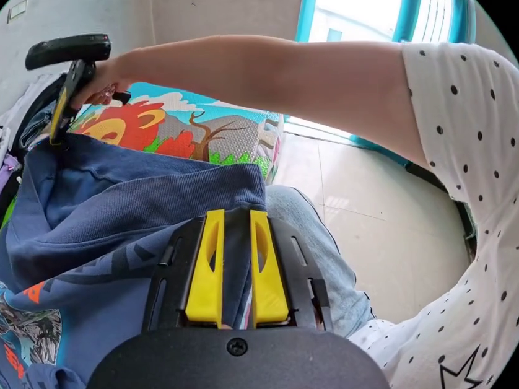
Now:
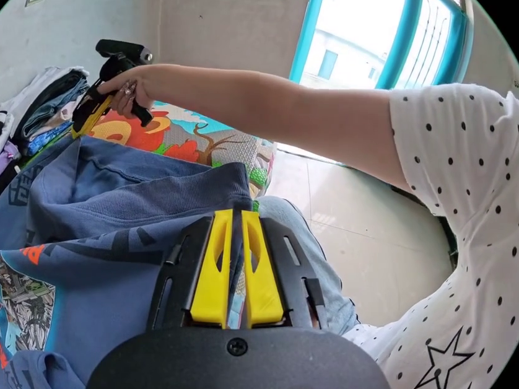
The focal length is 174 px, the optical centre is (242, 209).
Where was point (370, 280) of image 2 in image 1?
[385, 266]
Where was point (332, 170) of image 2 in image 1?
[345, 151]
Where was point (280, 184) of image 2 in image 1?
[289, 168]
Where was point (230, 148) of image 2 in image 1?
[228, 137]
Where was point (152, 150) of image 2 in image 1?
[144, 146]
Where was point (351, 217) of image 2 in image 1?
[365, 200]
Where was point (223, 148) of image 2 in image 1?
[221, 137]
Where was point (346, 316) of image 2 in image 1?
[360, 311]
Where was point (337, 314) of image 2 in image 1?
[350, 311]
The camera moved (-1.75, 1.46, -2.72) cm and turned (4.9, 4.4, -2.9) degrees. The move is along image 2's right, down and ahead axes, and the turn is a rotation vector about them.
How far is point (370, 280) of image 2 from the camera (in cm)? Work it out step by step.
In image 1: (385, 266)
Lens distortion: too large to triangulate
Depth ≈ 97.9 cm
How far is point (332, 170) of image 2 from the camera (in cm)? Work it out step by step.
In image 1: (345, 151)
Lens distortion: too large to triangulate
Depth ≈ 167.8 cm
